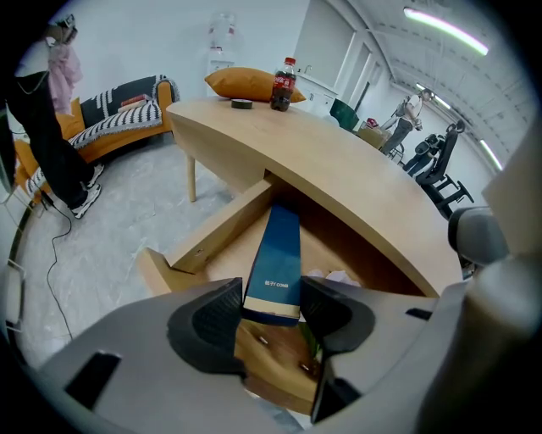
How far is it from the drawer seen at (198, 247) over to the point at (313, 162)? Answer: Around 15.6 cm.
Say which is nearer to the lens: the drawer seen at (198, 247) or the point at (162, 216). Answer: The drawer seen at (198, 247).
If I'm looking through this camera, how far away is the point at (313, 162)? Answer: Around 14.2 cm.
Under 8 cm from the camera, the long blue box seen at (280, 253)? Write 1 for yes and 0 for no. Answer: 0
